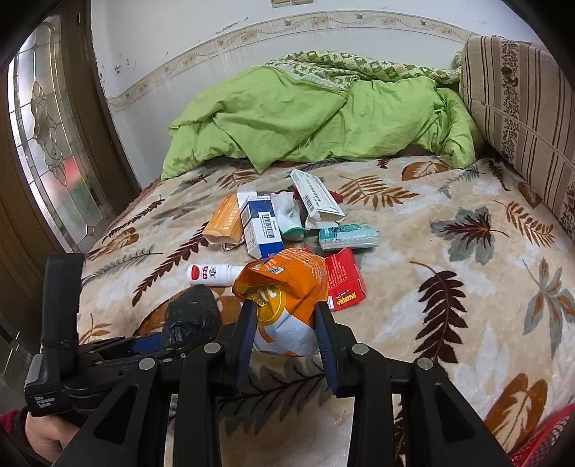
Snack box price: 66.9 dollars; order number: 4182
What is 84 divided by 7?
It is 12
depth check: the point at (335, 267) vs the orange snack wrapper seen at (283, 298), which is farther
The point at (335, 267) is the more distant one.
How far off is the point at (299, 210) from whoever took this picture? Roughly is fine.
Roughly 32 cm from the viewpoint.
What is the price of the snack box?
66.9 dollars
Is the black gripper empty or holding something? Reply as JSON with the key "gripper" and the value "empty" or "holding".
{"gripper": "holding"}
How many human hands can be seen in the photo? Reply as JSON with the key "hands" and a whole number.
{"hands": 1}
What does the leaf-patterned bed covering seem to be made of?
Woven fabric, perhaps cotton
